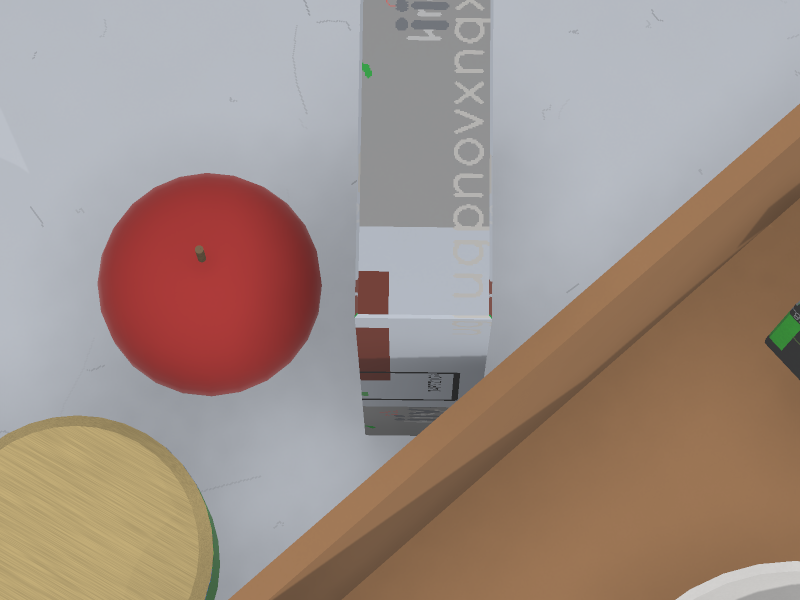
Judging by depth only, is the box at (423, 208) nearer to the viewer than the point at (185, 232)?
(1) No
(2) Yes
(2) Yes
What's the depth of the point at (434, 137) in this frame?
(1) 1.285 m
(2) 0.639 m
(2) 0.639 m
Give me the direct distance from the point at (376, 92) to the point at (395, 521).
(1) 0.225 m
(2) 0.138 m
(2) 0.138 m
